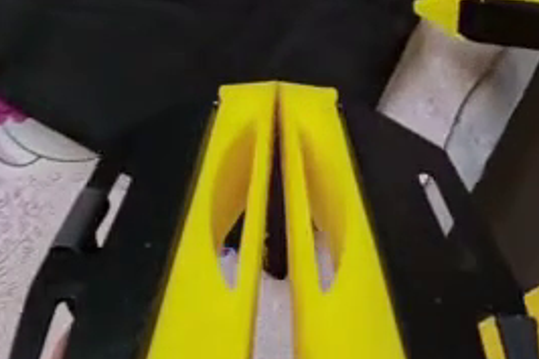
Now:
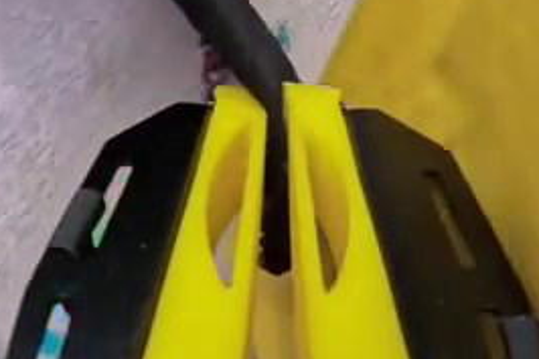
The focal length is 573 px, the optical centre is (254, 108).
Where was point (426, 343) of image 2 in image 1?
on the gripper
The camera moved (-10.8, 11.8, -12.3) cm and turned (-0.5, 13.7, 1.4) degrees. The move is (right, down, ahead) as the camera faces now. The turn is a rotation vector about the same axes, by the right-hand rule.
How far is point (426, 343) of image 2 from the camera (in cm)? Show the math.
In image 1: it moves with the camera, so can't triangulate
Depth ≈ 7.2 cm
